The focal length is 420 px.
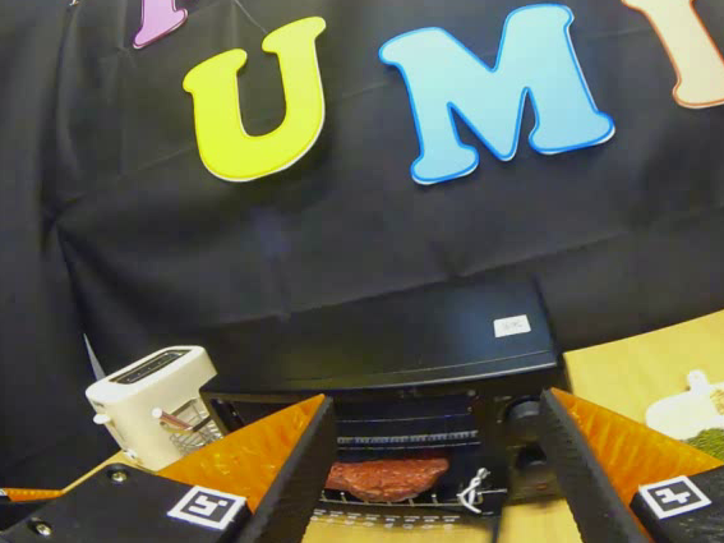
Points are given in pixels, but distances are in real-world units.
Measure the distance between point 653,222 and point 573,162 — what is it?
0.16 m

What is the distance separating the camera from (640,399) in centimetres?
37.9

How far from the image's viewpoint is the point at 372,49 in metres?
0.58

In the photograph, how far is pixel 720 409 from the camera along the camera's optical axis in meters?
0.28

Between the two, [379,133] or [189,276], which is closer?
[379,133]

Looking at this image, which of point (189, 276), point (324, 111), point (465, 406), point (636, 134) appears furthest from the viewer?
point (189, 276)

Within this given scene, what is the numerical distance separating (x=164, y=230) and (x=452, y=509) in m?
0.75

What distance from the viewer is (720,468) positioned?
5.8 cm

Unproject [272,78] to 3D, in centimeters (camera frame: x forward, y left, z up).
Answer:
(64.1, 17.1, 37.7)

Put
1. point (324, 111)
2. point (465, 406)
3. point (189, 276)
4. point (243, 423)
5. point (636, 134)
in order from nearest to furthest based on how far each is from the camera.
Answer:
point (465, 406) < point (243, 423) < point (636, 134) < point (324, 111) < point (189, 276)

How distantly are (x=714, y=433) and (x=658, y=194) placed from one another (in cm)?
40.3

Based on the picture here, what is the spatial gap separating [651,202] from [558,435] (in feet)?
1.80

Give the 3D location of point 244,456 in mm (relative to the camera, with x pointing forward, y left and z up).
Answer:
(109, 37, -63)

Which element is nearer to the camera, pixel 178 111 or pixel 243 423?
pixel 243 423

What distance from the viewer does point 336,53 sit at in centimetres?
59.6

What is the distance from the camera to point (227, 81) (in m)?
0.67

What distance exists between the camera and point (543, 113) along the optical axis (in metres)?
0.51

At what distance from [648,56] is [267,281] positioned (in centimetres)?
77.5

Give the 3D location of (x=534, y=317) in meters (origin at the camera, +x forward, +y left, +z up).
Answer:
(0.337, -0.150, -0.049)

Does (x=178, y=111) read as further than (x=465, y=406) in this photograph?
Yes

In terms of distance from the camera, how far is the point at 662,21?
40.6 centimetres

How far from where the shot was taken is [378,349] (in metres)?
0.36

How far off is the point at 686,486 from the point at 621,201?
56.7 centimetres
